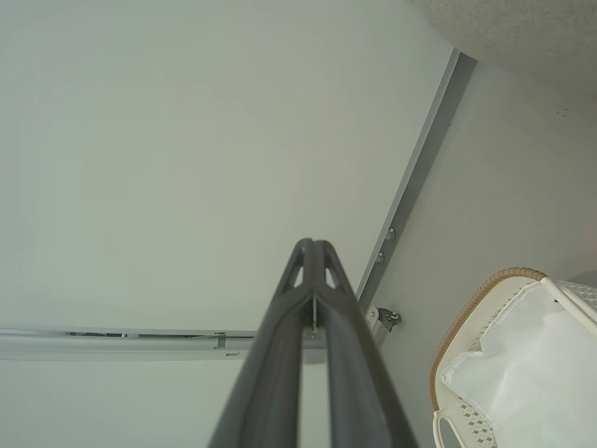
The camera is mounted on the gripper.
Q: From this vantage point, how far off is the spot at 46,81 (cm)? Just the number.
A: 54.6
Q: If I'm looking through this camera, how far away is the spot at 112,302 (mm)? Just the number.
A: 847
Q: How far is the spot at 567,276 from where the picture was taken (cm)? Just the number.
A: 43.1
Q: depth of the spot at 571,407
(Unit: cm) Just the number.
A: 35.8
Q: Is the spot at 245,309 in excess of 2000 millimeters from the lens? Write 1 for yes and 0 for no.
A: 0
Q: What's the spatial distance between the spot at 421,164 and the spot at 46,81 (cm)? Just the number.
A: 83.6
